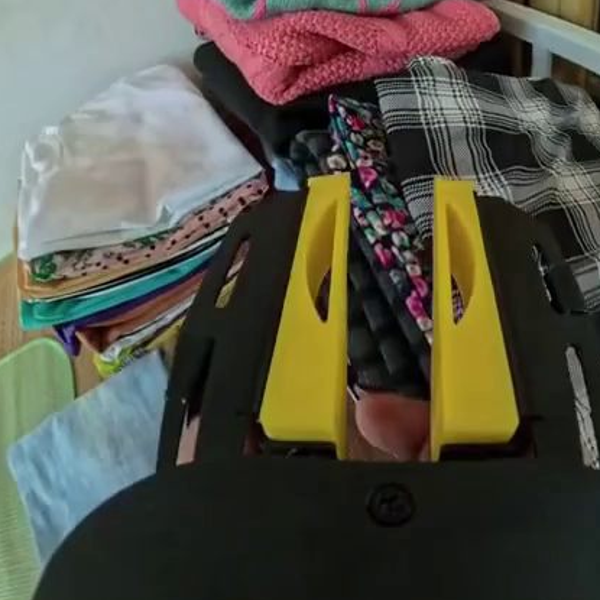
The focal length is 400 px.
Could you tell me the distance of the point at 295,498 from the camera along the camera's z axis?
55 millimetres

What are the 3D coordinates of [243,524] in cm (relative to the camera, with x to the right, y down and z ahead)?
(-0.9, 3.1, 5.4)

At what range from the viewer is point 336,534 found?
0.05 meters

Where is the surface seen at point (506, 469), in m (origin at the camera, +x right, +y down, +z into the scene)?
(0.028, 0.026, 0.052)

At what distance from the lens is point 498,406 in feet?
0.21

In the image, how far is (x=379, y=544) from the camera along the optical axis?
49 mm

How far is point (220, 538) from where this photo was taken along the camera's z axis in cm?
5.3

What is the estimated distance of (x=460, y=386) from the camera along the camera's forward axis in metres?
0.07

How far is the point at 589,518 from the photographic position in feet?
0.14

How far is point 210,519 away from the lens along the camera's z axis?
0.06 metres

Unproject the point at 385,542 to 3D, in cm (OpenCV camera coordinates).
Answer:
(0.9, 3.3, 4.9)

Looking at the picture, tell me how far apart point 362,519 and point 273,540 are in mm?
12

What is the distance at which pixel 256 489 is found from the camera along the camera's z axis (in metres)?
0.06
